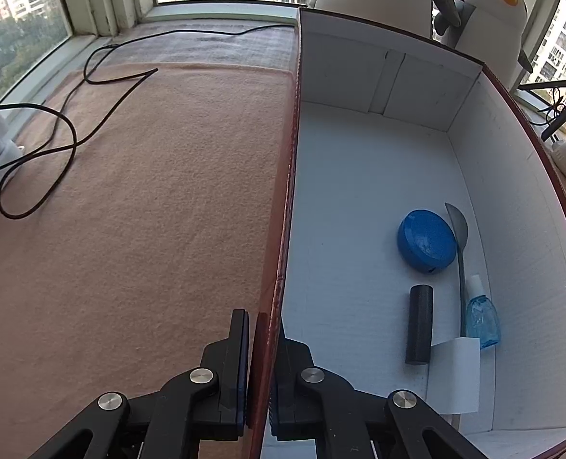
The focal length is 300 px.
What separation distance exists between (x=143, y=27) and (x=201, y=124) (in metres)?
0.328

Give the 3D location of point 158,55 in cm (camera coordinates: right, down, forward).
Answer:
(-16.5, -24.4, 33.1)

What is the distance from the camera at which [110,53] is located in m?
0.337

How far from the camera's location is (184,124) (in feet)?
0.840

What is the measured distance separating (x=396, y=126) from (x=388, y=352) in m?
0.225

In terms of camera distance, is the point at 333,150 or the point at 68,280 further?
the point at 333,150

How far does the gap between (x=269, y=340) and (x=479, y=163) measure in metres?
0.264

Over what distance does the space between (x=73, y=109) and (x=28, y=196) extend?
13.0cm

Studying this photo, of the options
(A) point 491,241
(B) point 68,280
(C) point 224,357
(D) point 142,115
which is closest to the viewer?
(C) point 224,357

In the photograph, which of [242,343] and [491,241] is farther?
[491,241]

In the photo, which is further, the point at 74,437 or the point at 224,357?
the point at 224,357

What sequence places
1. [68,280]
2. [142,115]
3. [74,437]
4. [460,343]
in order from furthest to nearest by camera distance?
[142,115], [68,280], [460,343], [74,437]

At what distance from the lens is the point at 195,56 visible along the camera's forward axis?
0.329 m

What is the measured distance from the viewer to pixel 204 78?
300 mm

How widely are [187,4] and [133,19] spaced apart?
0.102m

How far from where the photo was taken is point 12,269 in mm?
165

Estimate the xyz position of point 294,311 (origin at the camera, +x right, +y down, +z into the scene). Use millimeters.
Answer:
(8, 51, 180)

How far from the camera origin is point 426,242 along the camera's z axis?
0.650ft

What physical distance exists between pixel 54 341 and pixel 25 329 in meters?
0.031

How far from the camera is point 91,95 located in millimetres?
280

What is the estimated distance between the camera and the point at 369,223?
0.218 metres

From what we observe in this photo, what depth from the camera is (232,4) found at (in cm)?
40.4

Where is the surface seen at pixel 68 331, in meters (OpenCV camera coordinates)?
(-0.144, 0.069, 0.154)
